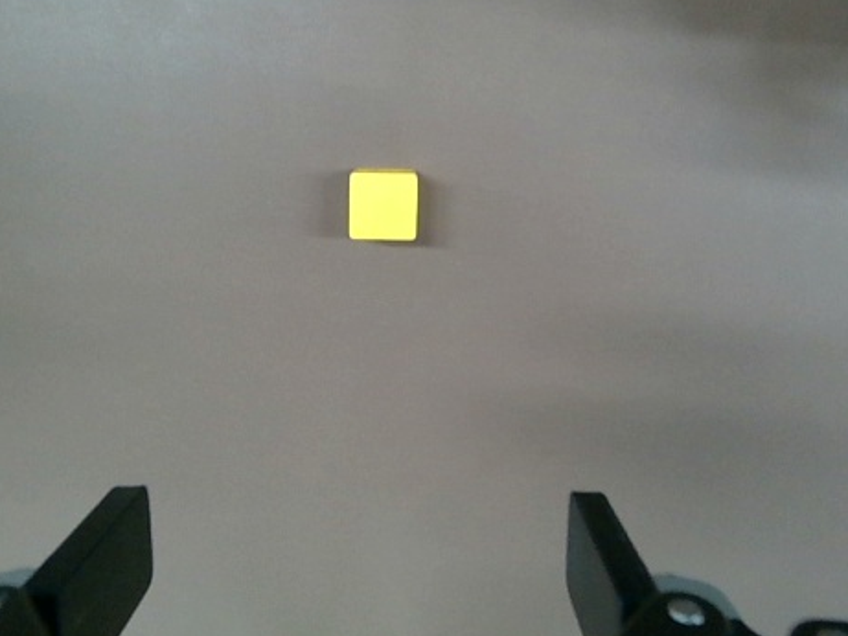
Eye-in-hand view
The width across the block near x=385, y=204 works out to 5 cm.
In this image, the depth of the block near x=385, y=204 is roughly 52 cm.
